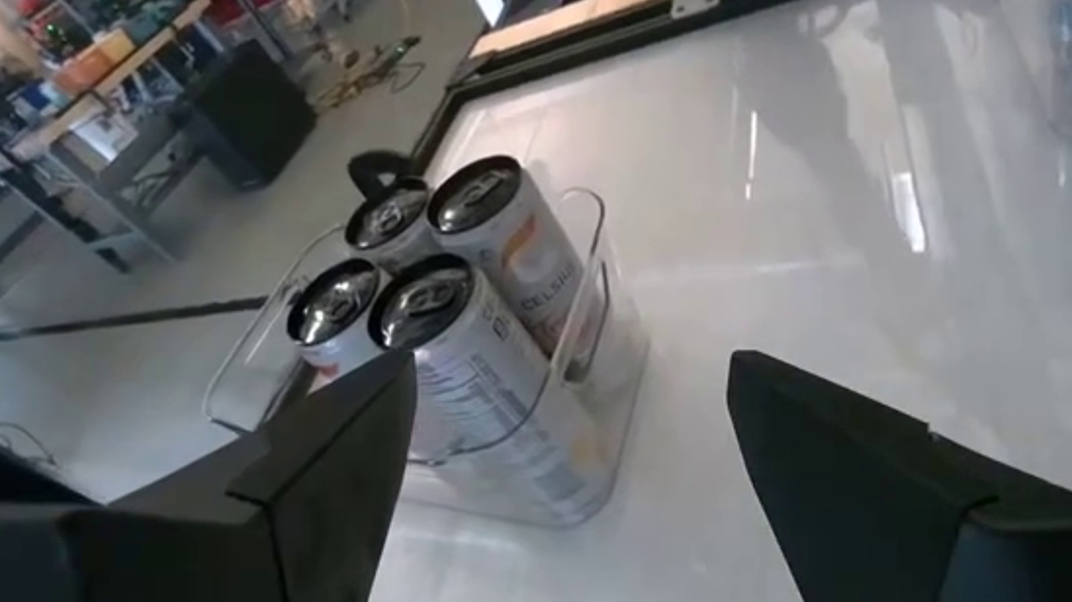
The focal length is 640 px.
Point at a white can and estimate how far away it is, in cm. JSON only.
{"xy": [491, 217], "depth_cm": 29.3}
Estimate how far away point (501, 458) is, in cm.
29.9
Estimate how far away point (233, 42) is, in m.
3.881
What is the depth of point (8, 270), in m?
4.678
